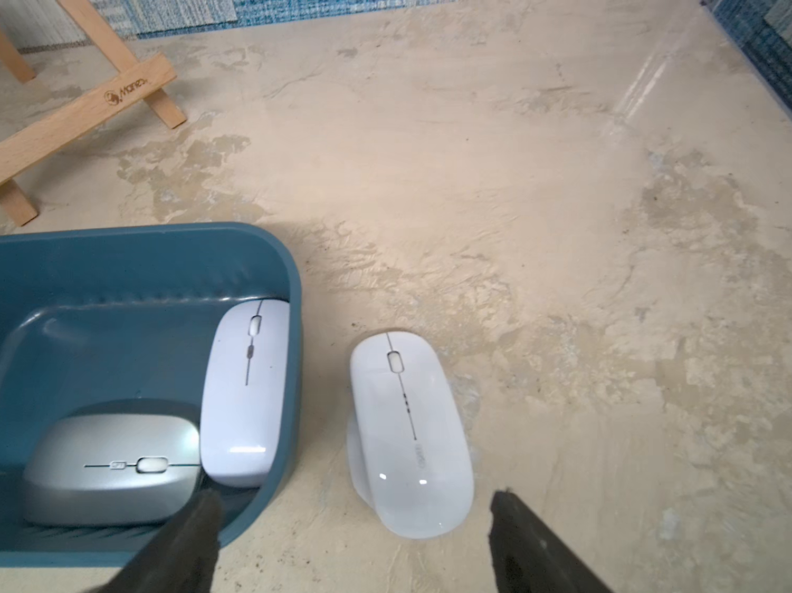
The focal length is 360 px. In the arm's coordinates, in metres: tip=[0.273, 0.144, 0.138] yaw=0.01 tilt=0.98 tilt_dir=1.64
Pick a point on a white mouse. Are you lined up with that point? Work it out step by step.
White mouse: pixel (408, 453)
Where the gripper would land if lowered straight down: (375, 522)
Offset right in the picture ≈ 0.019 m
Offset up in the picture ≈ 0.029 m
Picture right, in the arm's axes = (cos(yaw), sin(yaw)) = (cos(0.01), sin(0.01)) = (1.000, 0.010)
Picture up, in the arm's axes = (-sin(yaw), cos(yaw)) = (-0.010, 1.000)
Move = offset right * picture right + offset up * picture up = 0.019 * (1.000, 0.010) + 0.029 * (-0.010, 1.000) = (0.019, 0.029) m
New position = tip + move = (0.273, 0.144) + (0.019, 0.029) = (0.292, 0.173) m
Length of the move = sqrt(0.019^2 + 0.029^2) = 0.035 m
Lined up (within 0.02 m)? 0.035 >= 0.02, so no
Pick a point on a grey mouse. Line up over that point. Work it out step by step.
Grey mouse: pixel (112, 468)
Where the gripper would land if lowered straight down: (375, 522)
Offset right in the picture ≈ -0.146 m
Offset up in the picture ≈ 0.022 m
Picture right, in the arm's axes = (cos(yaw), sin(yaw)) = (cos(0.01), sin(0.01)) = (1.000, 0.010)
Picture up, in the arm's axes = (-sin(yaw), cos(yaw)) = (-0.010, 1.000)
Move = offset right * picture right + offset up * picture up = -0.146 * (1.000, 0.010) + 0.022 * (-0.010, 1.000) = (-0.146, 0.021) m
New position = tip + move = (0.273, 0.144) + (-0.146, 0.021) = (0.127, 0.165) m
Length of the move = sqrt((-0.146)^2 + 0.021^2) = 0.148 m
Lined up to begin with (within 0.02 m)? 0.148 >= 0.02, so no
